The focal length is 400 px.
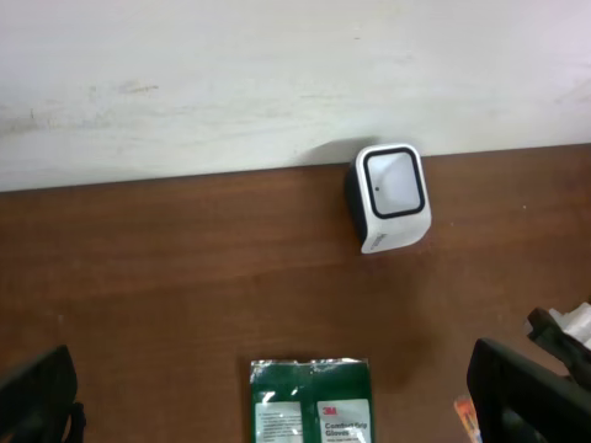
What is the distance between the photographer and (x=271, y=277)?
0.509 meters

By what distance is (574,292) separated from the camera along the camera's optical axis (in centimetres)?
57.7

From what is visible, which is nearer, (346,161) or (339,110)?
(339,110)

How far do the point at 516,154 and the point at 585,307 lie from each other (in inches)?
14.91

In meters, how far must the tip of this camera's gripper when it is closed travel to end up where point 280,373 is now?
0.392

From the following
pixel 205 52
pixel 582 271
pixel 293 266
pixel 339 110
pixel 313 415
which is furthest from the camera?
pixel 582 271

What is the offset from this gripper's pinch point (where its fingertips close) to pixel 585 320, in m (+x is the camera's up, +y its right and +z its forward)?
(-0.048, 0.244, 0.243)

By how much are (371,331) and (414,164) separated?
218 millimetres

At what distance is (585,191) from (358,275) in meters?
0.418

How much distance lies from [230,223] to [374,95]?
240 mm

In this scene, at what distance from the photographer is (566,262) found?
0.595 m

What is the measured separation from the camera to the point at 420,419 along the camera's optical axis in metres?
0.470

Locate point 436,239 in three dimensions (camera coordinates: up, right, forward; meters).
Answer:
(-0.025, 0.198, 0.573)

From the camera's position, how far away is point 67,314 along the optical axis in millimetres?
448

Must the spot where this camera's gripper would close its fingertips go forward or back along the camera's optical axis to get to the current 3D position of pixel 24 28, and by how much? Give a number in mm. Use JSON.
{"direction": "forward", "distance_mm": 204}

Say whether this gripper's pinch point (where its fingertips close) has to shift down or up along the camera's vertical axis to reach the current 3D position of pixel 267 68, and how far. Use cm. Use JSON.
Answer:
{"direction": "up", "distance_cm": 18.5}

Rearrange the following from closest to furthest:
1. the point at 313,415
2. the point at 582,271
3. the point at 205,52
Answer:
the point at 205,52 < the point at 313,415 < the point at 582,271

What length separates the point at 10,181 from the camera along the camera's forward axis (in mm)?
479

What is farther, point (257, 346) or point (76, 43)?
point (257, 346)

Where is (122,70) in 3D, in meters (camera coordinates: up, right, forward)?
(0.138, -0.158, 0.357)

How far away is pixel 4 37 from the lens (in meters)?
0.302

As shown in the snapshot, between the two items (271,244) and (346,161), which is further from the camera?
(346,161)

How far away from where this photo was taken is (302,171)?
0.580m

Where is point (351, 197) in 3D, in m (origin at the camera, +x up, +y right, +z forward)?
(0.032, 0.075, 0.543)

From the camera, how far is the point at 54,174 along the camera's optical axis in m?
0.484

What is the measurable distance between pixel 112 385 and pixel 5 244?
22.0 cm

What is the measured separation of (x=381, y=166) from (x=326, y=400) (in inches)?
11.26
